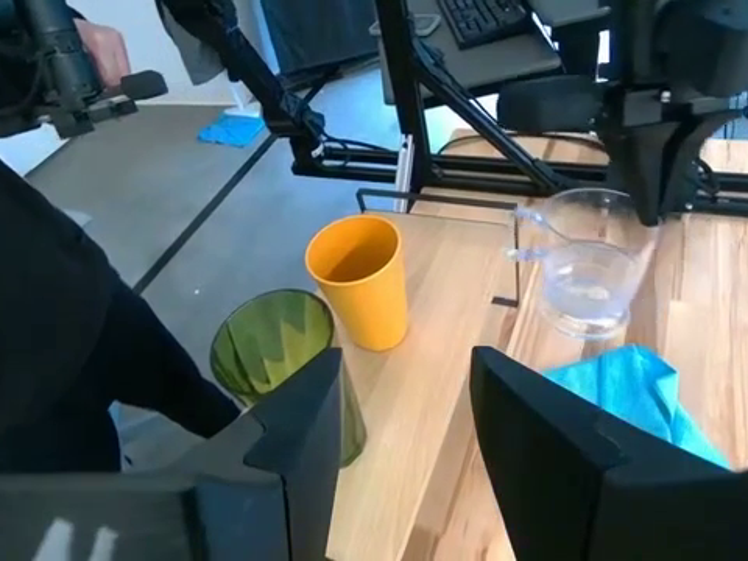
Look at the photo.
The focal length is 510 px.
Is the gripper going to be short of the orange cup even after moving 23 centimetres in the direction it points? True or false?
True.

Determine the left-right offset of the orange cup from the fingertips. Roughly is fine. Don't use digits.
Left by two centimetres.

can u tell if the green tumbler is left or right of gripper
Left.

